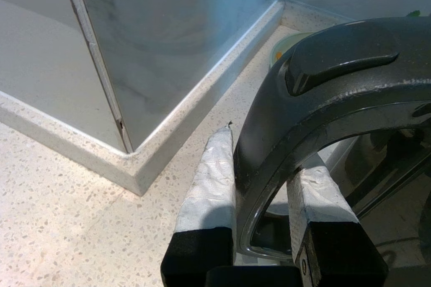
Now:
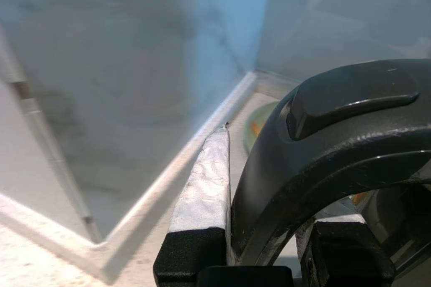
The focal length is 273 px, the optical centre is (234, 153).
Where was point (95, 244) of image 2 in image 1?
[126, 154]
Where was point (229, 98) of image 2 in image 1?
[254, 26]
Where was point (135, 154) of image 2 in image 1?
[165, 62]
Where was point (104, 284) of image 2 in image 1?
[135, 195]
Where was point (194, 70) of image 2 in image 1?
out of view
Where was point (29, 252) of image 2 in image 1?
[60, 164]
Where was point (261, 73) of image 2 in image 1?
[288, 2]
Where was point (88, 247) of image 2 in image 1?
[119, 156]
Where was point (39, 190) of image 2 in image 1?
[70, 92]
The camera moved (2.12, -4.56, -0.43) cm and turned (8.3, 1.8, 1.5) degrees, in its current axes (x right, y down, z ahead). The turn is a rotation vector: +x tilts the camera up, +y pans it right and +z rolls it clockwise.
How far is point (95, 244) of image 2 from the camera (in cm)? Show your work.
Same point in image 1: (126, 154)
Lens distortion: small
Without the rotation = (126, 154) rotated by (-8.3, -1.8, -1.5) degrees = (115, 197)
Shift in y = 197 - 244 = -47 px
Pixels from centre = 197 - 153 = 44 px
Depth = (focal length * move down - pixels from centre * move ahead) / shift = (273 * (-4.56) - 44 * (-0.43)) / (-47) = (-1244.88 - (-18.92)) / (-47) = -1225.96 / (-47) = 26.1 cm
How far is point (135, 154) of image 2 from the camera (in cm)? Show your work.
Same point in image 1: (165, 62)
Lens distortion: small
Without the rotation = (165, 62) rotated by (-8.3, -1.8, -1.5) degrees = (157, 105)
Shift in y = 105 - 154 = -49 px
Pixels from centre = 105 - 153 = -48 px
Depth = (focal length * move down - pixels from centre * move ahead) / shift = (273 * (-4.56) - (-48) * (-0.43)) / (-49) = (-1244.88 - 20.64) / (-49) = -1265.52 / (-49) = 25.8 cm
